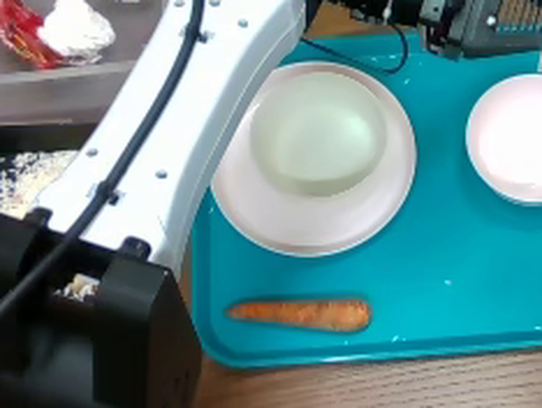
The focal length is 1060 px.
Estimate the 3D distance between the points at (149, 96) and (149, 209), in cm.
6.1
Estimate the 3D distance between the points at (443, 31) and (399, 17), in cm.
2.9
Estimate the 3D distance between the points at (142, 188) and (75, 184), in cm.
3.0
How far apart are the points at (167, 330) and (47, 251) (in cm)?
7.0
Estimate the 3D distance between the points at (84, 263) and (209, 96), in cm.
9.6
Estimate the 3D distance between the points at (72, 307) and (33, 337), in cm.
2.5
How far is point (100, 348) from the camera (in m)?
0.460
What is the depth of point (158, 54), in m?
0.512
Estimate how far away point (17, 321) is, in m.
0.465
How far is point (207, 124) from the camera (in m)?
0.501
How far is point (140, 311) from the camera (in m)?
0.443
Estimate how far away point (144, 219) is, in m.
0.465
